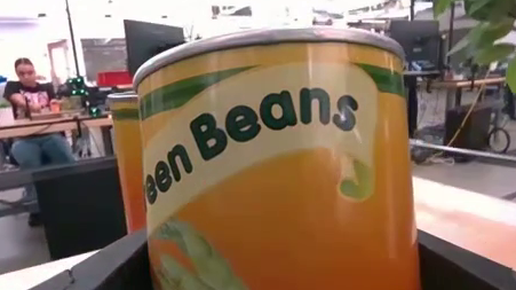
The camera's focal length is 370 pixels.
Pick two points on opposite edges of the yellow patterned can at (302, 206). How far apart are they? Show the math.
Actual size ≈ 5.9 cm
Opposite edges: (146, 218), (412, 198)
Size in pixels = √((412 - 146)² + (218 - 198)²) = 267 px
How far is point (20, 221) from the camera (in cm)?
285.5
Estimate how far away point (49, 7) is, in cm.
417.1
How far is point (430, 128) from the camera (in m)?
4.02
